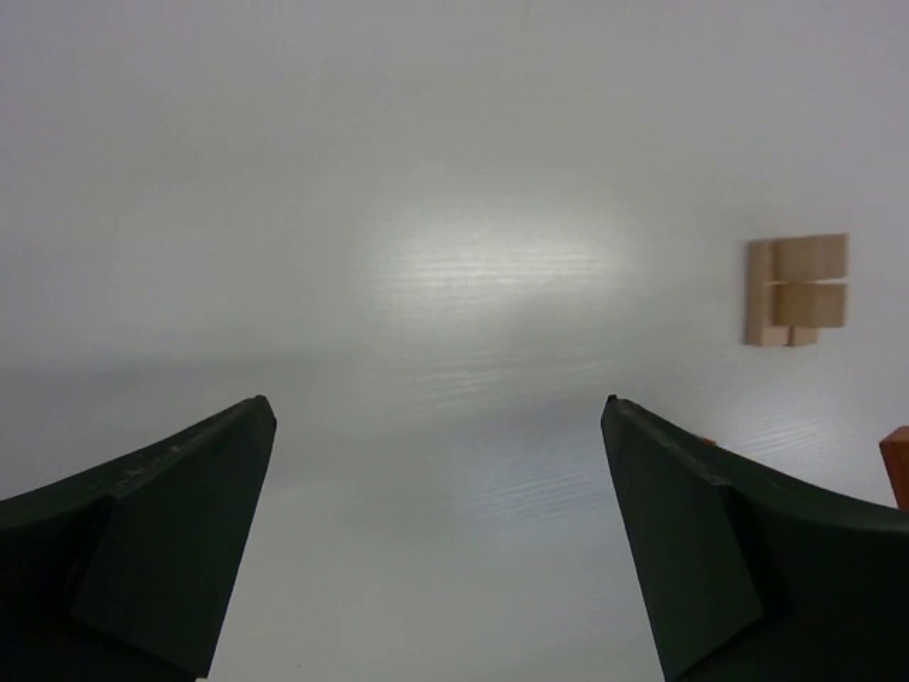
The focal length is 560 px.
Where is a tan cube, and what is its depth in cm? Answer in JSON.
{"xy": [815, 306], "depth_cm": 36.8}
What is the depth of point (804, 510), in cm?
7.1
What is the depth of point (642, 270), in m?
0.371
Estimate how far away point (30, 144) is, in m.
0.260
